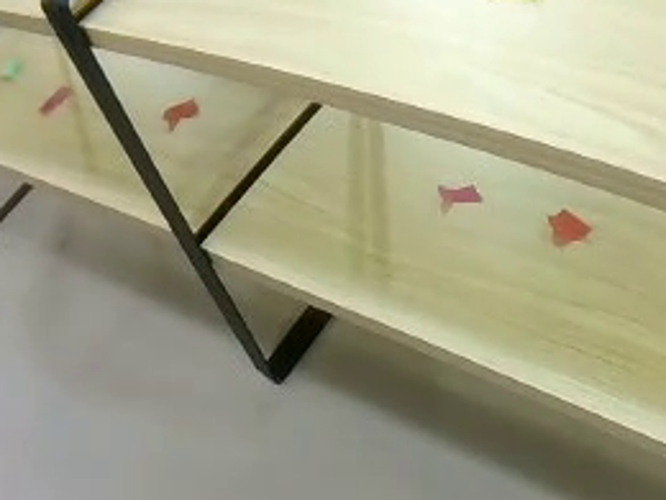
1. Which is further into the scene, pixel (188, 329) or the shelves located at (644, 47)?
pixel (188, 329)
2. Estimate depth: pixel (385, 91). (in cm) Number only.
36.5
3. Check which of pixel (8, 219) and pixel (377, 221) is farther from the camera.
pixel (8, 219)
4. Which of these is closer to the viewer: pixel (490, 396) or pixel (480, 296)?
pixel (480, 296)
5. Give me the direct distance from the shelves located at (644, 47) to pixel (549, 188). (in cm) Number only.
20.8
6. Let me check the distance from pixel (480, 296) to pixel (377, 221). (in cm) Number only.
9.0
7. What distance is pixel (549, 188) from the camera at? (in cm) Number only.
55.1
